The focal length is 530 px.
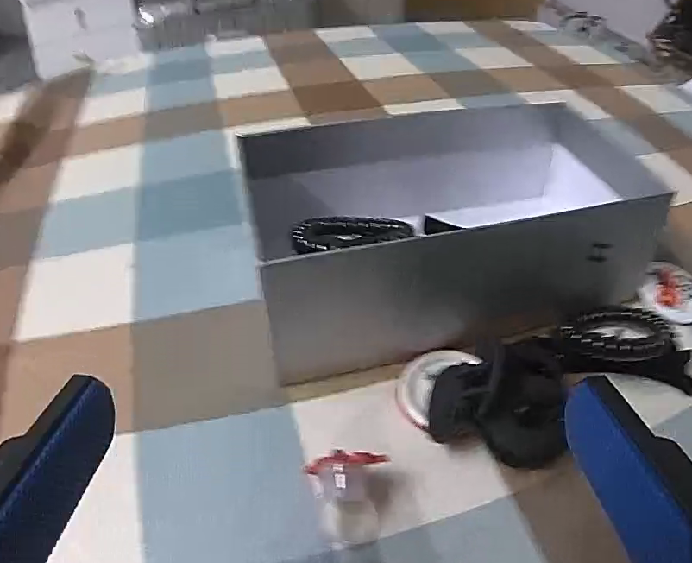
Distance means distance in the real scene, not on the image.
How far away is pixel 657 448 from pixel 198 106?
0.427m

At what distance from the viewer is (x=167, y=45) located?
119.6 centimetres

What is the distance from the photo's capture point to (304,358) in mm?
204

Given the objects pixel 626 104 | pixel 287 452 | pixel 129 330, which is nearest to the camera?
pixel 287 452

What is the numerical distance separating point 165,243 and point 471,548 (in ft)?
0.716

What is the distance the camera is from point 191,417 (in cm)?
20.1

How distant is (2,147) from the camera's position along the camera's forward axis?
0.346 metres

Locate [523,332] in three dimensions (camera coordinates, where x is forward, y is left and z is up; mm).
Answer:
(231, -80, -24)

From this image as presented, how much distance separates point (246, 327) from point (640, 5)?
2.111m

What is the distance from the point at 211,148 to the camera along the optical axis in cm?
36.4

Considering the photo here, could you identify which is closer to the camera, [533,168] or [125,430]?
[125,430]

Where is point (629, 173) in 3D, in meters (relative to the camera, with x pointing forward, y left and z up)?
(0.230, -0.139, 0.050)

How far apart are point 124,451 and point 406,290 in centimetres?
12.5

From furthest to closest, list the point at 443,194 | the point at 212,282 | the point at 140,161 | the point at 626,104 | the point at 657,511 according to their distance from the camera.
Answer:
the point at 626,104
the point at 140,161
the point at 443,194
the point at 212,282
the point at 657,511

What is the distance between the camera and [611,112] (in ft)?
1.370

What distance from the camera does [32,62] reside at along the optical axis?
137.3cm

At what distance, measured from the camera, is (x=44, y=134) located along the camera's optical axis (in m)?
0.393

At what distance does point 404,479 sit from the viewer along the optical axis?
18.2cm

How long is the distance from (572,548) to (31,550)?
0.164 m

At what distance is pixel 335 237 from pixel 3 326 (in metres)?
0.177

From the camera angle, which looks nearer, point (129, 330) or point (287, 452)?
point (287, 452)

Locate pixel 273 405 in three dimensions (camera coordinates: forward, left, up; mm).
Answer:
(207, 28, -50)

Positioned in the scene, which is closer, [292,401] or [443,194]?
[292,401]
